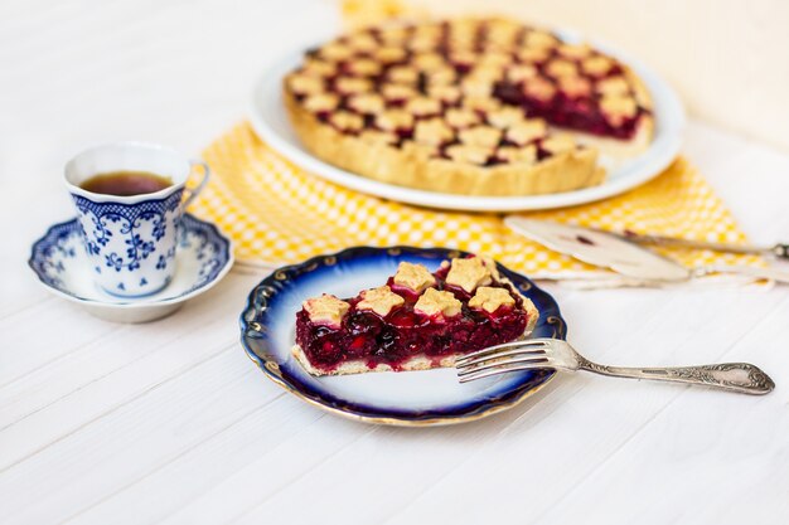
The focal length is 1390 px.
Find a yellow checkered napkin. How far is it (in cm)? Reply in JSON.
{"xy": [354, 219], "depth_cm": 96.6}
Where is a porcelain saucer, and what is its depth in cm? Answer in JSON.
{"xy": [81, 285], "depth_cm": 85.4}
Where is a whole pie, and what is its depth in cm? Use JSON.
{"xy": [468, 107], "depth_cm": 106.5}
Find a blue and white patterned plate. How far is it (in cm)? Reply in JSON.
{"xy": [380, 385], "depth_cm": 78.0}
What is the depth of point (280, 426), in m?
0.768
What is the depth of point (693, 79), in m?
1.159
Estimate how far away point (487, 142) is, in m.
1.012
